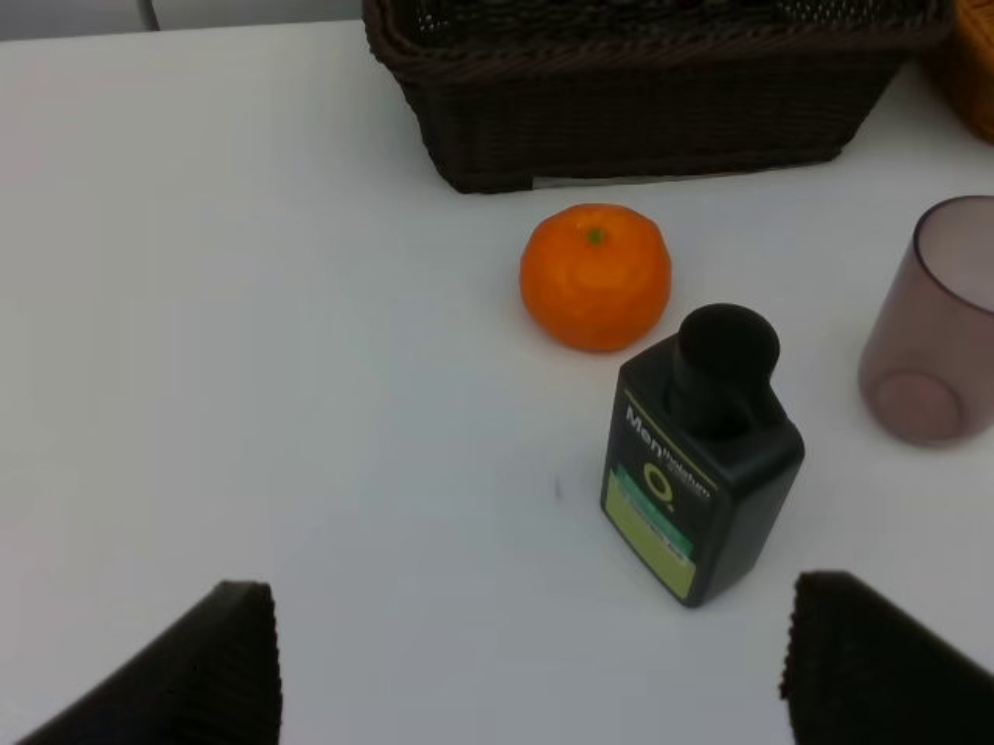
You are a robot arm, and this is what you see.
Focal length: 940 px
The black rectangular pump bottle closer than 20 inches to the fingertips? (yes/no)
Yes
do i go right to grab the mauve cup? (yes/no)
Yes
Quick one: in the hand's frame, is the dark brown basket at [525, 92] up or down from the tool line, and how far (inches)? No need to be exact.
up 1
What advance is still needed to bring the fingertips level with the dark brown basket (inches)? No need to be exact. Leave out the unit.
15
